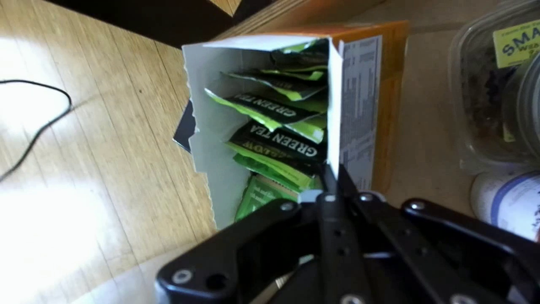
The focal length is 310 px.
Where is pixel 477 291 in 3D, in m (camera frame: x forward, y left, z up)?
(0.072, -0.048, -0.032)

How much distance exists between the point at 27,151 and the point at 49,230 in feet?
1.047

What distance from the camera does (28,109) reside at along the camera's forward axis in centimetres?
116.6

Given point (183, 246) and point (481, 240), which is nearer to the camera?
point (481, 240)

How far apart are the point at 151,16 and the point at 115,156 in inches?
29.76

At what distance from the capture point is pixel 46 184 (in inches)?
46.52

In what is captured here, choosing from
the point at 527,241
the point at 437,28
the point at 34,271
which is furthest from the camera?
the point at 34,271

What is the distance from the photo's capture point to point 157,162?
102.6 centimetres

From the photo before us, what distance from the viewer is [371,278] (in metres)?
0.087

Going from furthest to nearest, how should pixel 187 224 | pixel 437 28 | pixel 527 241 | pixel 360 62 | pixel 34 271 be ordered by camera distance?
pixel 34 271 → pixel 187 224 → pixel 437 28 → pixel 360 62 → pixel 527 241

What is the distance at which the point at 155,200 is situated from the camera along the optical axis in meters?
1.046

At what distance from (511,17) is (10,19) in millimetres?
1523

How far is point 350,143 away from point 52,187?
134.4cm

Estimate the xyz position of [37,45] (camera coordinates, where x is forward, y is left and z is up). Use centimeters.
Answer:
(112.2, 84.9, 39.0)

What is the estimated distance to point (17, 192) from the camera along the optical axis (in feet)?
4.038

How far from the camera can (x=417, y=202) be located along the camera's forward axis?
0.123 m

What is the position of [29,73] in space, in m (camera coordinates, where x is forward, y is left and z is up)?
(1.146, 0.897, 0.294)

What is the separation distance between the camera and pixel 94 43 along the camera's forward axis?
1.049m

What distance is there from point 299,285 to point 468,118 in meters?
0.213

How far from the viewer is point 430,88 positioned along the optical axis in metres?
0.279

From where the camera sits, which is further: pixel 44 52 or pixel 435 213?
pixel 44 52

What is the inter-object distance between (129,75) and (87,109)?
216 millimetres

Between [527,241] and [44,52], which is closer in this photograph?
[527,241]
